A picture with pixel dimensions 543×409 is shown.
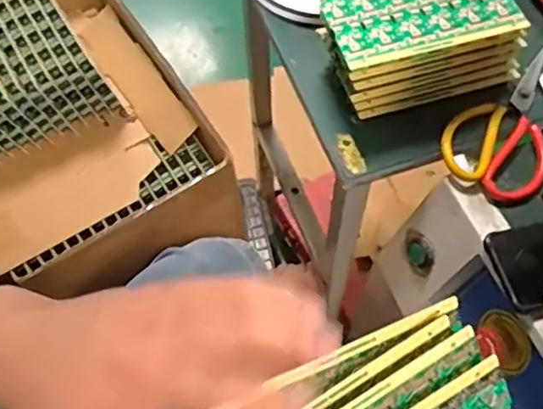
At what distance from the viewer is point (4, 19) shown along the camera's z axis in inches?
27.40

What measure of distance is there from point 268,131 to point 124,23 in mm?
372

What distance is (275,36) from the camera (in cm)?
66.5

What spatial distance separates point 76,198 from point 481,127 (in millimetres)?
438

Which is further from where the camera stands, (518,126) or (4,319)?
(518,126)

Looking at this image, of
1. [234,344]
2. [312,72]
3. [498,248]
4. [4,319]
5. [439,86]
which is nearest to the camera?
[234,344]

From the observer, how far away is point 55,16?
69.1 centimetres

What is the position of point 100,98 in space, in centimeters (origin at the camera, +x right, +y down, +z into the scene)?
(-19.5, -12.0, 69.9)

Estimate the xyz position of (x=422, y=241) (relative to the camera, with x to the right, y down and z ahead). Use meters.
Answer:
(0.158, 0.039, 0.627)

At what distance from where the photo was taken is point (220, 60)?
1822 millimetres

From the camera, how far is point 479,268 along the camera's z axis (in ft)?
1.996

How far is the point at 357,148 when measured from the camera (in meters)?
0.586

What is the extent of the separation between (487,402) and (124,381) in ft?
0.708

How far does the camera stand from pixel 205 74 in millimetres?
1723

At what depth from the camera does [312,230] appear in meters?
1.024

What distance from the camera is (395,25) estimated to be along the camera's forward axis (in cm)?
55.1

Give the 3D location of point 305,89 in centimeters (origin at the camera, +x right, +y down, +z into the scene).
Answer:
(3.6, -12.2, 64.2)

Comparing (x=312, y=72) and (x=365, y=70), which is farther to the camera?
(x=312, y=72)

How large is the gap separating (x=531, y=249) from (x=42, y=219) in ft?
1.636

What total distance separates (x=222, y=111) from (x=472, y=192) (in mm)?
922

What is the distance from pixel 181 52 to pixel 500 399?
136.5 cm

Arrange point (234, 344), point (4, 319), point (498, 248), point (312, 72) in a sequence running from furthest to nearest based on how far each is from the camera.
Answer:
point (312, 72) > point (498, 248) > point (4, 319) > point (234, 344)

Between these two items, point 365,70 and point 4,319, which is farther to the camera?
point 365,70
